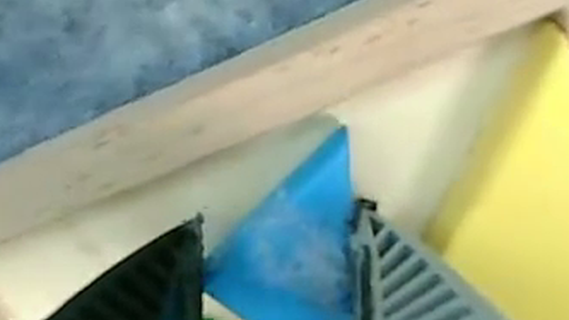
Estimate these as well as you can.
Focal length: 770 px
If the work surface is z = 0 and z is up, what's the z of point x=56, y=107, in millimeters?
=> 0
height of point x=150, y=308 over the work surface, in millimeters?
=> 24
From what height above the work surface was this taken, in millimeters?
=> 105
